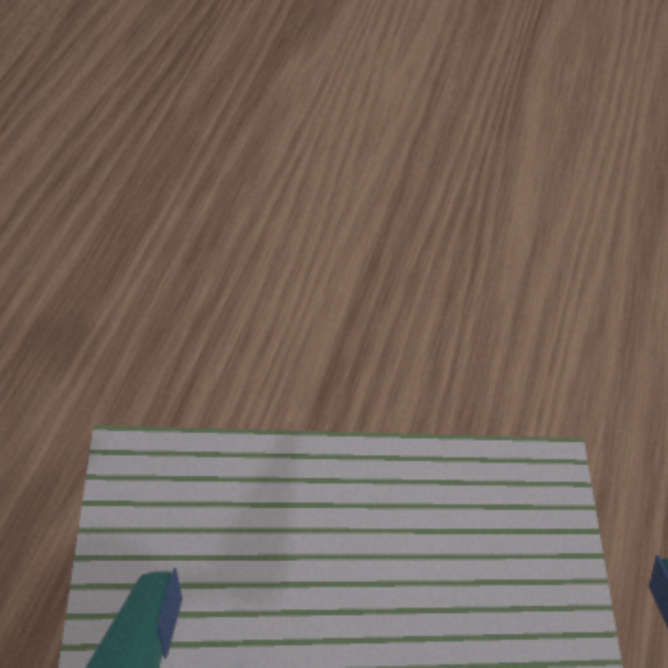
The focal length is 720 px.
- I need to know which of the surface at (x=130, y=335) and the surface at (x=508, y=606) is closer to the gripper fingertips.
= surface at (x=508, y=606)
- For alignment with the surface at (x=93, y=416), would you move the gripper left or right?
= left
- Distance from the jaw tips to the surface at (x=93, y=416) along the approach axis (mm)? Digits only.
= 241
